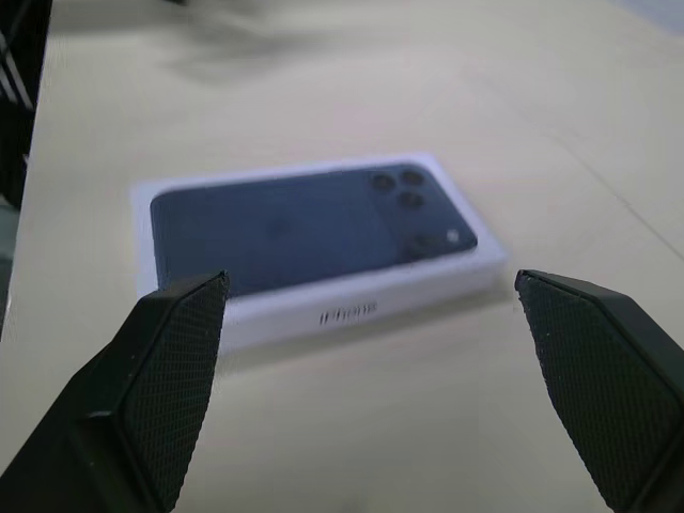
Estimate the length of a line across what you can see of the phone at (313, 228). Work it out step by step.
Real size ≈ 15.8 cm
Opposite edges: (153, 250), (458, 210)
Size in the image = √((458 − 153)² + (250 − 210)²) = 308 px
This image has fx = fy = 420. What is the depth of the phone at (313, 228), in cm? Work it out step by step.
Distance from the camera = focal length × real size / size in the image = 420 × 15.8 / 308 = 21.5 cm
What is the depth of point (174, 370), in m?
0.069
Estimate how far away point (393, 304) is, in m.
0.200
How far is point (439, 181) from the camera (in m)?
0.250
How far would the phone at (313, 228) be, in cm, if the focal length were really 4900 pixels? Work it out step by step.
Distance from the camera = focal length × real size / size in the image = 4900 × 15.8 / 308 = 251.4 cm
